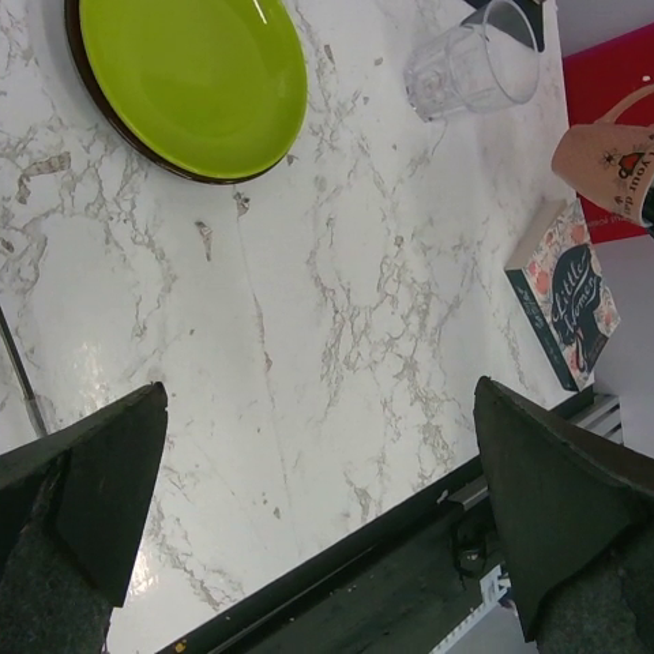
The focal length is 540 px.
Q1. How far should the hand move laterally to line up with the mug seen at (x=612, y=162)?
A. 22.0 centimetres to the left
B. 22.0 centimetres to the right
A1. B

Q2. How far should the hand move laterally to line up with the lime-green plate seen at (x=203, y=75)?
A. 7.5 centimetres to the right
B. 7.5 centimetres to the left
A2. B

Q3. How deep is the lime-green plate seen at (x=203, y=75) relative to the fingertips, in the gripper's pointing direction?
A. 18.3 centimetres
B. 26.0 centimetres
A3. B

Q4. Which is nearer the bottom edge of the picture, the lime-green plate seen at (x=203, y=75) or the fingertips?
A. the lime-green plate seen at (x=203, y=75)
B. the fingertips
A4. B

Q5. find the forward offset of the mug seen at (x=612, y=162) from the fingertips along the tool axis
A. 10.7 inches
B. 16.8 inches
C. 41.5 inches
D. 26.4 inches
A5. A

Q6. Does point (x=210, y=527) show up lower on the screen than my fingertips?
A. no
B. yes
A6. B

